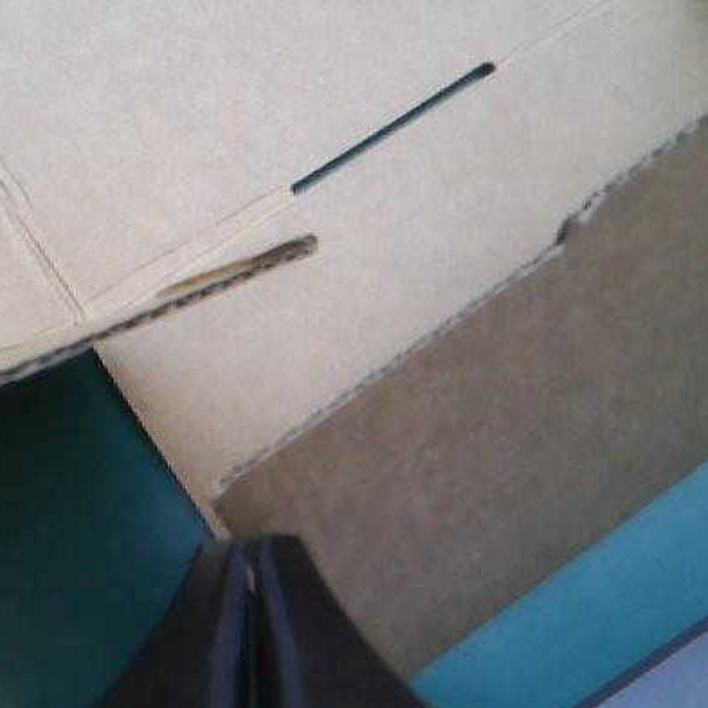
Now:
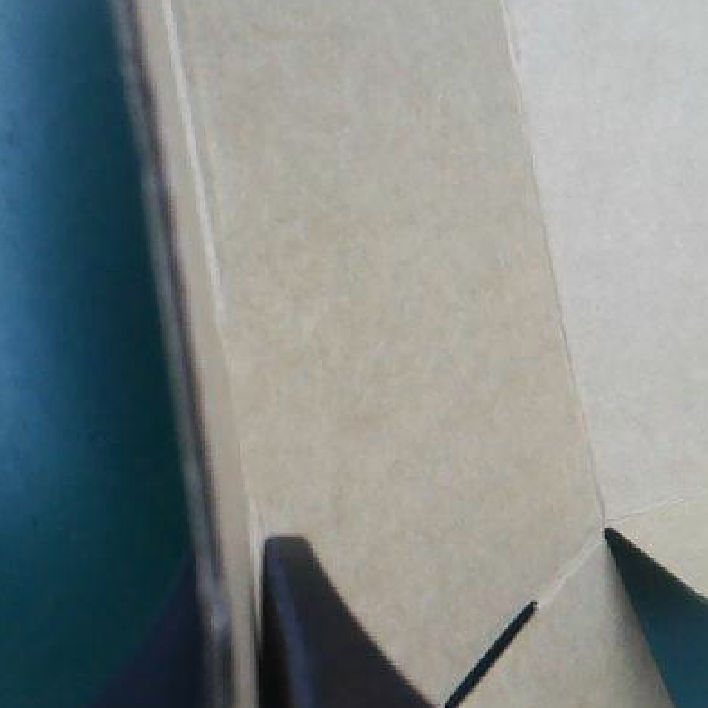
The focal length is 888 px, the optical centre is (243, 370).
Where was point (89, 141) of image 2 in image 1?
out of view
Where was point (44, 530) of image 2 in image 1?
out of view
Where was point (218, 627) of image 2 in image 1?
on the gripper
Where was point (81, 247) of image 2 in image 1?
out of view
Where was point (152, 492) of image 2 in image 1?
out of view
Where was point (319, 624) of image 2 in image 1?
on the gripper
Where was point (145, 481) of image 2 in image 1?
out of view
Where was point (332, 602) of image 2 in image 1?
on the gripper
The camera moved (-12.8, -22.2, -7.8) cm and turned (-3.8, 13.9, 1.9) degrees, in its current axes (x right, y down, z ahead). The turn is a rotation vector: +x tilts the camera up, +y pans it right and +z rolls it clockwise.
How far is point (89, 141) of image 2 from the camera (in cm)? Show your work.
In image 1: out of view, so can't triangulate
Depth by eye ≈ 28.8 cm
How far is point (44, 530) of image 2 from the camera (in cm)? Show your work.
In image 1: out of view, so can't triangulate
Depth by eye ≈ 27.0 cm
